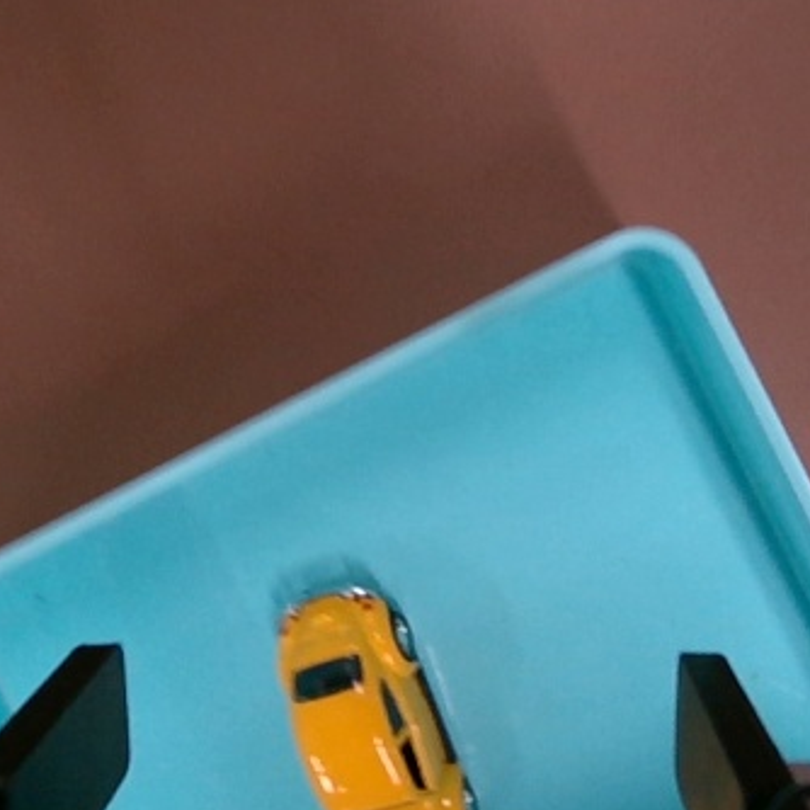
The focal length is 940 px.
Looking at the gripper, is the turquoise bin at column 566, row 474 off to its left or its right?
right

Left or right of the claw is the yellow beetle car at column 377, row 750?
left

What's the approach-axis offset to the yellow beetle car at column 377, row 750 from the fingertips?
roughly 13.4 centimetres

How far ahead of your fingertips is the turquoise bin at column 566, row 474, counting only the way the gripper faces?
roughly 16.2 centimetres

